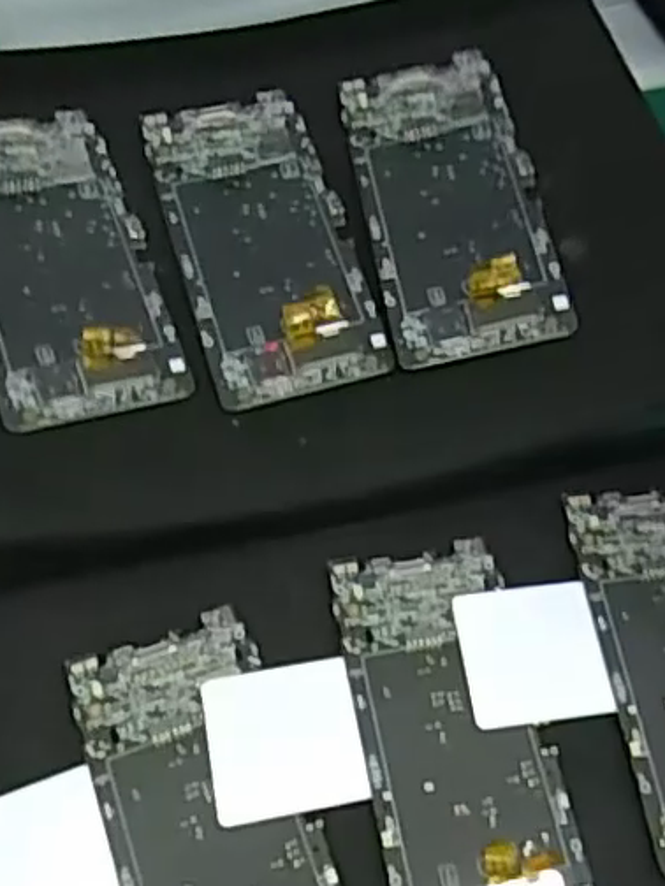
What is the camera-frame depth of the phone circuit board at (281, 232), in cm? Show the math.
Opposite edges: (223, 102), (310, 394)
Real size parallel to the image plane ≈ 13.1 cm
Size in the image = sqrt((310 - 223)^2 + (394 - 102)^2) = 305 px
Focal length ≈ 980 px
Distance from the camera = focal length * real size / size in the image = 980 * 13.1 / 305 = 42.1 cm
